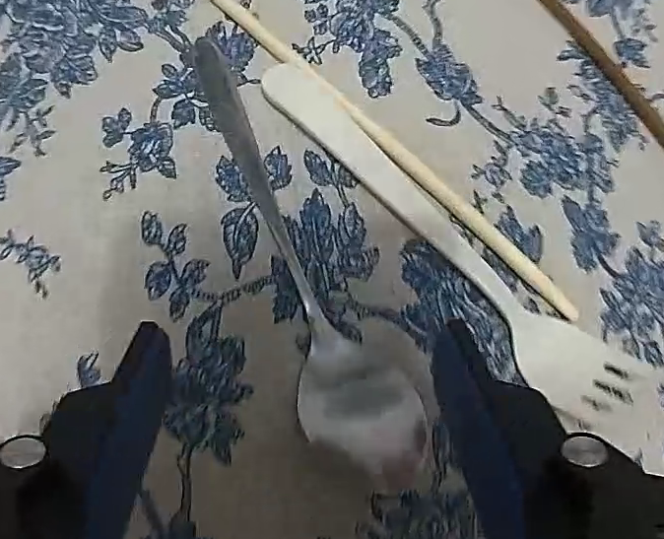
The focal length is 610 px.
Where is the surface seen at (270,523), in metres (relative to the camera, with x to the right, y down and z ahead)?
(-0.015, 0.065, 0.144)

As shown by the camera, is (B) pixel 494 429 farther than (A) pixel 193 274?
No

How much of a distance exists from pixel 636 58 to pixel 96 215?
0.656 ft

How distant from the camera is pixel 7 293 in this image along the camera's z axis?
15.2 cm

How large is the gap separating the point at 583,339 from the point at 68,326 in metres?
0.14

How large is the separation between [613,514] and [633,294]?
12.2 centimetres

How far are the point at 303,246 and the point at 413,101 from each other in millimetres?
60

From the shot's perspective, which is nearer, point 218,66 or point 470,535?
point 470,535

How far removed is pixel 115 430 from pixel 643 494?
0.255 ft

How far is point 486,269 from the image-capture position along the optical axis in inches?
6.44

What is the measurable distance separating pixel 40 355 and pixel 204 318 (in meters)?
0.05

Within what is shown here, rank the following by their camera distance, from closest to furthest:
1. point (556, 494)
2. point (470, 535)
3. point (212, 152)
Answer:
point (556, 494), point (470, 535), point (212, 152)

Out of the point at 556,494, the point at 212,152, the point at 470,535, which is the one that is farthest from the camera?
the point at 212,152

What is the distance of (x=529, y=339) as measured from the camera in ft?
0.54

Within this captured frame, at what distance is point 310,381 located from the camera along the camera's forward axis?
0.511 feet

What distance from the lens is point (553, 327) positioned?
165 mm

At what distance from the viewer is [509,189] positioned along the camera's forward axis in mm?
179

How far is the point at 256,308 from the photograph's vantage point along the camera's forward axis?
160mm

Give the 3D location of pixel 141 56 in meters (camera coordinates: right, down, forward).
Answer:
(-0.061, -0.067, 0.179)

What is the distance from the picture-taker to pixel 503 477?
85 millimetres

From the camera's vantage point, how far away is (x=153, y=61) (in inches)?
7.05

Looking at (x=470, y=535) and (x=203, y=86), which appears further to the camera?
(x=203, y=86)

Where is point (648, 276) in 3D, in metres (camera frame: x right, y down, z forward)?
(0.101, 0.005, 0.176)
